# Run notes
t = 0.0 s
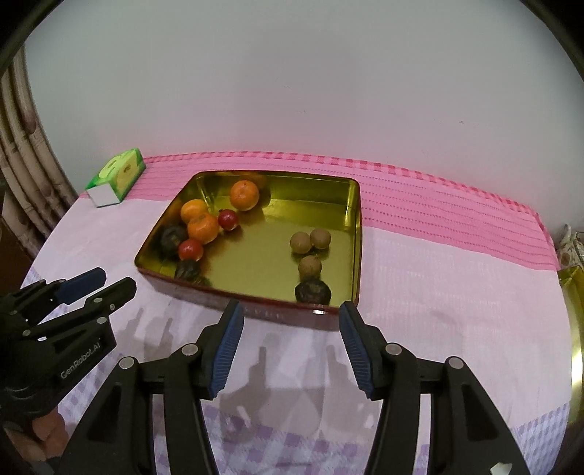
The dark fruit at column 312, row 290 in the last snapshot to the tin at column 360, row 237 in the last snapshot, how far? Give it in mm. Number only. 67
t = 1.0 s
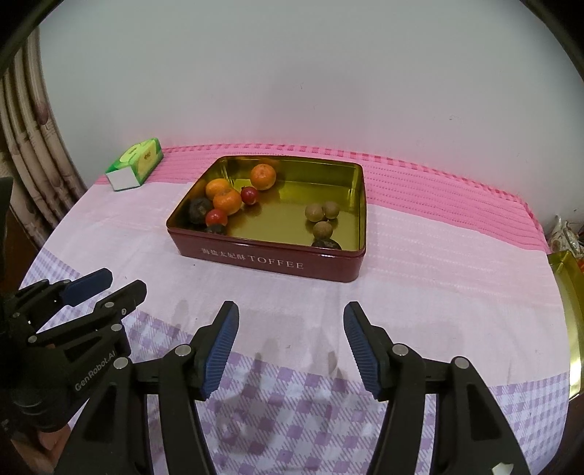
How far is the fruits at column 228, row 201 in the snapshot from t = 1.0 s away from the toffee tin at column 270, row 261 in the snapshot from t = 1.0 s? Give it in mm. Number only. 119
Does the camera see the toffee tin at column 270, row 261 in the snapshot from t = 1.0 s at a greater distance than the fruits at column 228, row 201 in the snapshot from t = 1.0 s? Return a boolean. False
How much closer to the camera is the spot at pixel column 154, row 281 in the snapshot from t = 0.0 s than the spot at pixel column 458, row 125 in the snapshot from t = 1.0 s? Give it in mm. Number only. 89
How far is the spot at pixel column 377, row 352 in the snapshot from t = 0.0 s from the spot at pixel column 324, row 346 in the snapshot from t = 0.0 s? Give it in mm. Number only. 131
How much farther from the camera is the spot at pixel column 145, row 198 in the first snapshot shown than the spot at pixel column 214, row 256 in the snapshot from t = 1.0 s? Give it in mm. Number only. 104
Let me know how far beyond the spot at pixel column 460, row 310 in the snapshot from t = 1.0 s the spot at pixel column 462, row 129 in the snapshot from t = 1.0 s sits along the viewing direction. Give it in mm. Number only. 96
